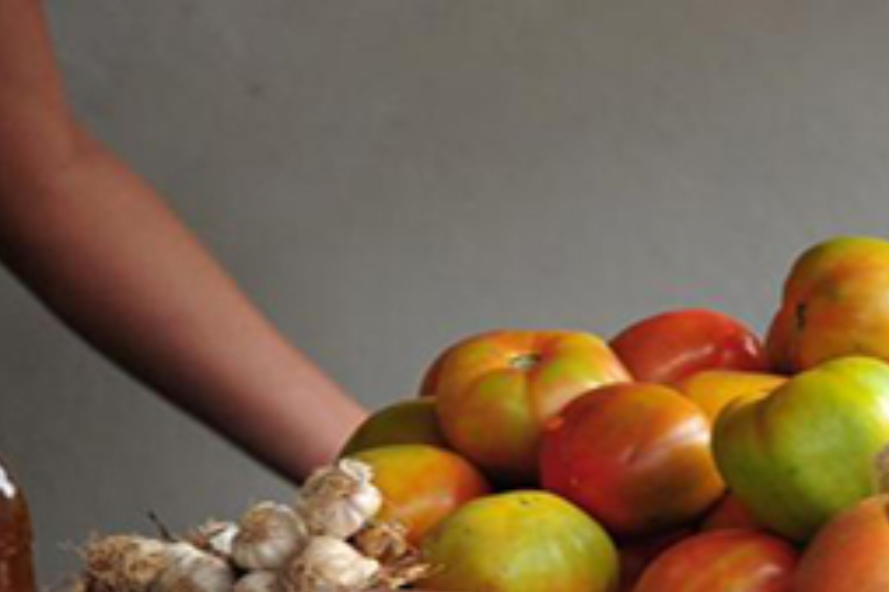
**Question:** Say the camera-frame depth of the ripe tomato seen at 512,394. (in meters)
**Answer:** It's about 1.429 m away.

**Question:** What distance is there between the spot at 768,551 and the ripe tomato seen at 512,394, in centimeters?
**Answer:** 18.5 cm

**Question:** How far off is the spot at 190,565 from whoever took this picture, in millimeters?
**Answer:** The spot at 190,565 sits about 1301 mm away.

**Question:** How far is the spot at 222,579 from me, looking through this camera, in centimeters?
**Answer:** Roughly 129.8 cm from the viewpoint.

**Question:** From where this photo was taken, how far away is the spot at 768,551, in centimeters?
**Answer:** Roughly 129.9 cm.

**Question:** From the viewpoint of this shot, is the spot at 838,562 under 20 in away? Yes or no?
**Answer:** No

